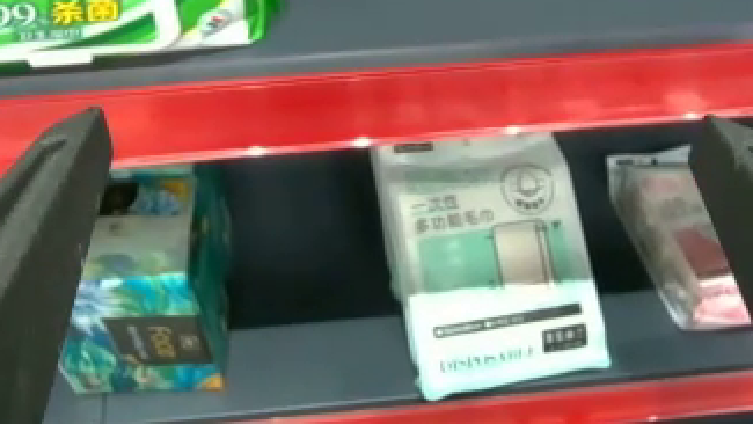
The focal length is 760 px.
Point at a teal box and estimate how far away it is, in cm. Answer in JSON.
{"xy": [147, 334], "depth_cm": 62.1}
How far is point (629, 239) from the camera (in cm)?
79.2
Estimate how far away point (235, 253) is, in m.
0.79
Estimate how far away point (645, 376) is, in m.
0.69
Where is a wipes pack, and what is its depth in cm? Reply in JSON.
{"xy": [485, 244], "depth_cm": 68.7}
